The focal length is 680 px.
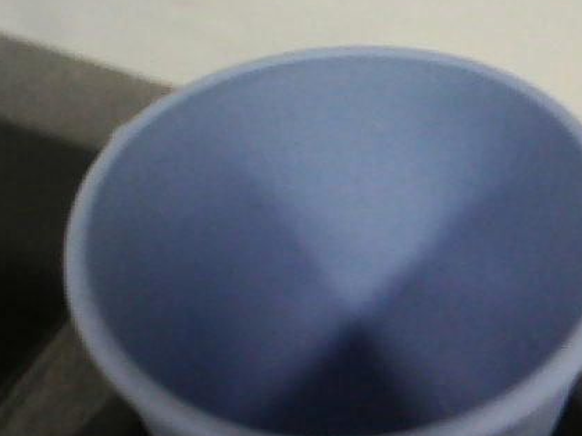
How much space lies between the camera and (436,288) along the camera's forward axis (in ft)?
0.502

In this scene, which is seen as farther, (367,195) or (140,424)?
(367,195)

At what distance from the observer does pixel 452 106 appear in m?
0.131

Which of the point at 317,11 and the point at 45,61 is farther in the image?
the point at 45,61

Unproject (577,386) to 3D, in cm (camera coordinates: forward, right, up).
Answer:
(10.5, 4.6, -2.7)

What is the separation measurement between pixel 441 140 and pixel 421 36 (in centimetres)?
30.5

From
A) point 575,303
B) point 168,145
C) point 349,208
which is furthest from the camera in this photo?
point 349,208

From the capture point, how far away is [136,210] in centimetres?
12.1

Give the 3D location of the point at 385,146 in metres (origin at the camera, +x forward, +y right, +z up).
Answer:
(0.142, 0.020, 0.015)

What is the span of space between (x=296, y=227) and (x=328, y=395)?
0.050 metres

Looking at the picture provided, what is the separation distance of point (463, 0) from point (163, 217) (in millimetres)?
328

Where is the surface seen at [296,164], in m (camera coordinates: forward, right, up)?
(0.146, 0.001, 0.011)

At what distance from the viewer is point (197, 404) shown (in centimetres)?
13.6

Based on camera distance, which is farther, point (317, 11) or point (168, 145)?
point (317, 11)

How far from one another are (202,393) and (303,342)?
0.115 feet

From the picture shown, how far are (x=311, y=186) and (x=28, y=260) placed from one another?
8.85 inches

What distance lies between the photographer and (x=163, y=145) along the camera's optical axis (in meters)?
0.129

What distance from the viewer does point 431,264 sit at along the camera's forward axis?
5.97 inches

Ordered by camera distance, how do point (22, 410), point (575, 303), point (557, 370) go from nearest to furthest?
point (557, 370) < point (575, 303) < point (22, 410)

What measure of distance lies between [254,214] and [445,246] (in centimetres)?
4.2

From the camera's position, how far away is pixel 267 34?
0.448m

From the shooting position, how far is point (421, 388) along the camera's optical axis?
0.171 meters

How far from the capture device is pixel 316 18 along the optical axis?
1.422ft
